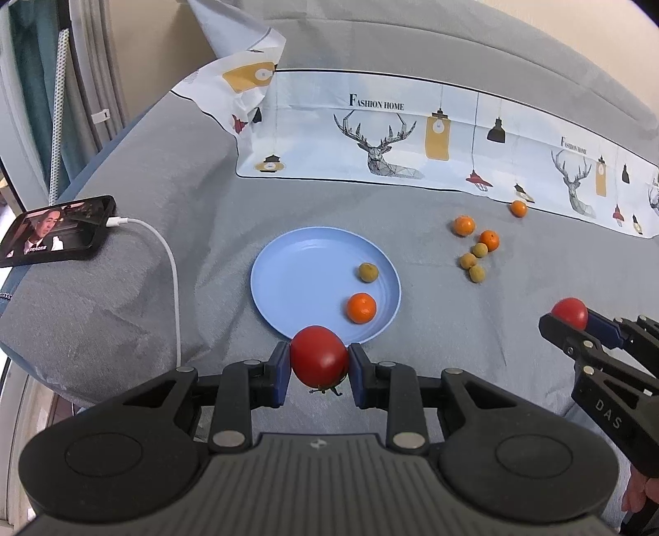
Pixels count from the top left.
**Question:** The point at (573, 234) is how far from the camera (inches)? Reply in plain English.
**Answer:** I'd say 21.8 inches.

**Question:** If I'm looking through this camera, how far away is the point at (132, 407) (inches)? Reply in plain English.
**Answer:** Approximately 2.5 inches.

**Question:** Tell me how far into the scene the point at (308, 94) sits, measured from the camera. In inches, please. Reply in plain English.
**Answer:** The depth is 23.2 inches.

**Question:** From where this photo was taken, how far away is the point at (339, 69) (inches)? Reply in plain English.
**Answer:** Around 21.8 inches.

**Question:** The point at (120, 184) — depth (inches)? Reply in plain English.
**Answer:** The depth is 11.1 inches.

